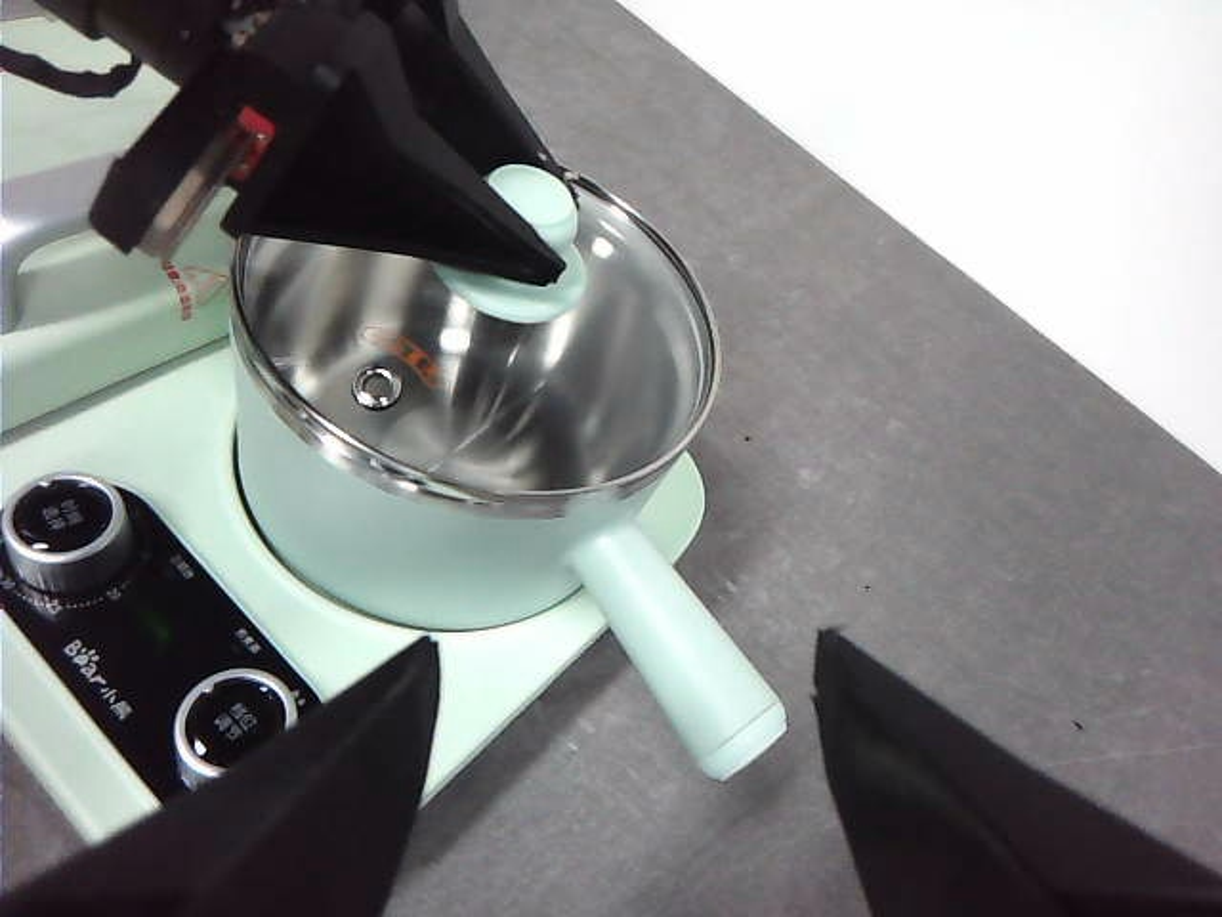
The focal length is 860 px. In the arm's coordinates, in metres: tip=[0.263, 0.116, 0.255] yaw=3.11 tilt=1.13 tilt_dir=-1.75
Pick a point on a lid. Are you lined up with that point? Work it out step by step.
Lid: pixel (631, 365)
Spot straight below the gripper: below the image
Offset right in the image: about 0.030 m
Offset up in the image: about 0.176 m
Image right, in the arm's axes = (cos(yaw), sin(yaw)) = (cos(3.11), sin(3.11)) = (-1.000, 0.032)
Image up, in the arm's axes = (-sin(yaw), cos(yaw)) = (-0.032, -1.000)
Move = offset right * image right + offset up * image up = 0.030 * (-1.000, 0.032) + 0.176 * (-0.032, -1.000) = (-0.036, -0.175) m
Goal = tip + move = (0.263, 0.116) + (-0.036, -0.175) = (0.227, -0.059) m
Distance to move = sqrt((-0.036)^2 + (-0.175)^2) = 0.179 m
Lined up (within 0.02 m)? 0.179 >= 0.02, so no
